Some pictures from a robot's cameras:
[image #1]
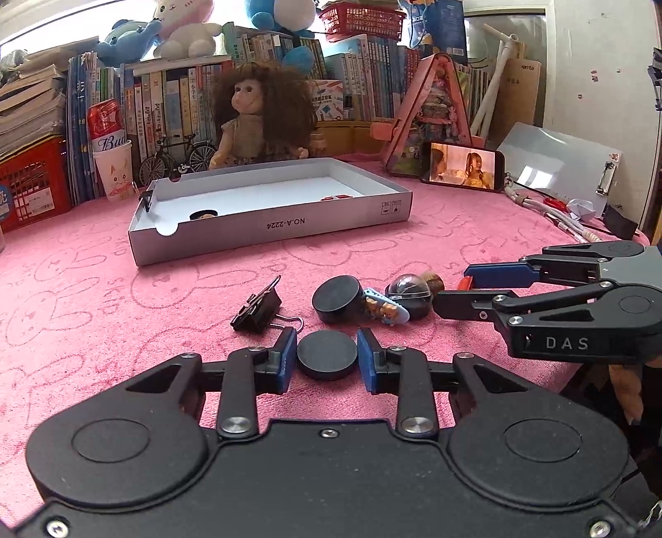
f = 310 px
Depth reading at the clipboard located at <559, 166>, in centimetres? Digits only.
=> 53
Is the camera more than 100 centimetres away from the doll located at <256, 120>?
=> no
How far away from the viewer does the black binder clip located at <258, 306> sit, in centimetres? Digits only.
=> 18
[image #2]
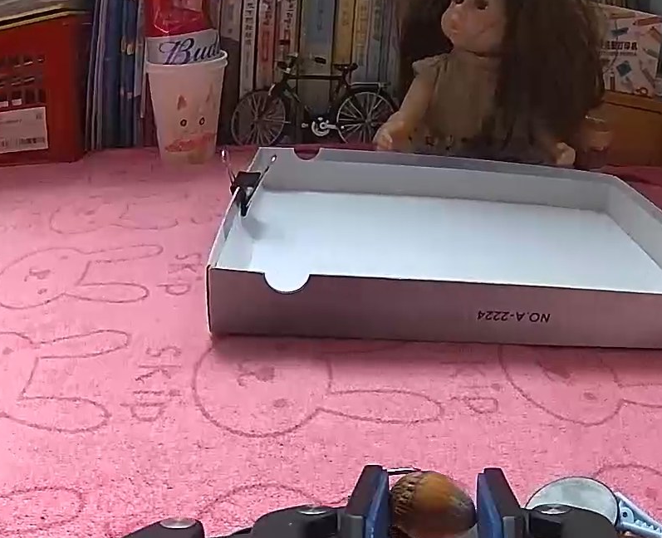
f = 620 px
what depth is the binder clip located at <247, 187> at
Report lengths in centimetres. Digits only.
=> 40
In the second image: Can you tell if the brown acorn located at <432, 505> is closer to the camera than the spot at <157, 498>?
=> yes
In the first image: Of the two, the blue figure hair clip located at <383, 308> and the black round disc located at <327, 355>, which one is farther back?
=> blue figure hair clip
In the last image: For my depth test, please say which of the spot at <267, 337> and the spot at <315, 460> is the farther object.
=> spot at <267, 337>
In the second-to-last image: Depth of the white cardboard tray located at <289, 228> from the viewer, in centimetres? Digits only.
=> 29
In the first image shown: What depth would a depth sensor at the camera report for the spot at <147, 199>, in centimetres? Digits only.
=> 33
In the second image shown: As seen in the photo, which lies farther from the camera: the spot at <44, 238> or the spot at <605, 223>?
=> spot at <605, 223>
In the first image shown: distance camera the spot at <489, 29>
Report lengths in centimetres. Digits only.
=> 62
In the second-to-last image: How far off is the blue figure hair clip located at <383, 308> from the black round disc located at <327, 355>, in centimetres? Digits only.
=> 5
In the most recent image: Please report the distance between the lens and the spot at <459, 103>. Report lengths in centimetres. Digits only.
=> 54
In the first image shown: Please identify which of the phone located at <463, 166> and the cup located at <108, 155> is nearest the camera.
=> cup
